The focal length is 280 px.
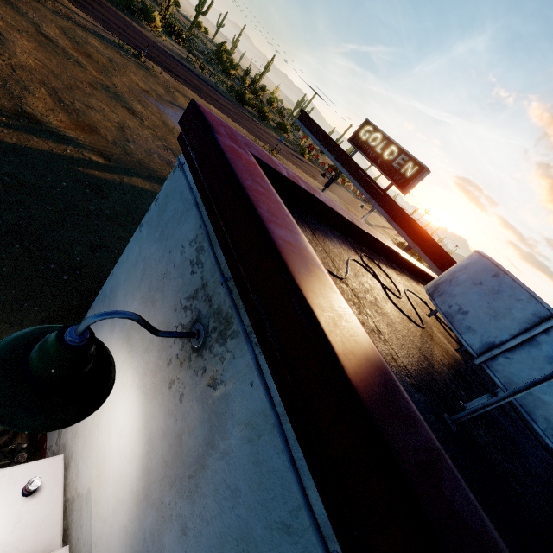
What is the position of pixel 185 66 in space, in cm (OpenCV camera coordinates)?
(-874, -2018, 2652)

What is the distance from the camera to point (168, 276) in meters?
1.70

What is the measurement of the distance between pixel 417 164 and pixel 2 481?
16.6 m

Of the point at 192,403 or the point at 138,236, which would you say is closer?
the point at 192,403

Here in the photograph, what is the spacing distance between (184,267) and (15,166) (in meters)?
7.42

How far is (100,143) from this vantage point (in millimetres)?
9000

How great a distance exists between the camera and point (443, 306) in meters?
1.64

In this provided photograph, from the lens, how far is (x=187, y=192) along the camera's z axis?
5.62 ft

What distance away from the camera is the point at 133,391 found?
1.74 meters

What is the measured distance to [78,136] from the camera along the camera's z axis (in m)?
8.40

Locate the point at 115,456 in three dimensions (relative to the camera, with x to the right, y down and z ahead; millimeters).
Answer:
(-1019, 1139, 1748)

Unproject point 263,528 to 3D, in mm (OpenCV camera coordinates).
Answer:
(-45, 848, 931)

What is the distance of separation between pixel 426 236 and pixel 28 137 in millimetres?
13064

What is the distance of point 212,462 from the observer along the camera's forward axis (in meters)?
1.15

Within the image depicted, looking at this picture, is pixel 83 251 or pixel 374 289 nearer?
pixel 374 289

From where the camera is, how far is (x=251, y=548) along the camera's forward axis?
950 mm

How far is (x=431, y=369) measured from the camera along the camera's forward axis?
185cm

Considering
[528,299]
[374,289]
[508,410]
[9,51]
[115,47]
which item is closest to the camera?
[528,299]

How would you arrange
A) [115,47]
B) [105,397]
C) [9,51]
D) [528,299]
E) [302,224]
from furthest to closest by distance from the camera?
[115,47]
[9,51]
[302,224]
[528,299]
[105,397]

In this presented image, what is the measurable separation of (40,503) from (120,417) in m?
1.15

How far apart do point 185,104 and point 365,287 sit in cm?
2048

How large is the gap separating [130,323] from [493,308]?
7.26ft

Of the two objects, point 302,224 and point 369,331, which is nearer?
point 369,331
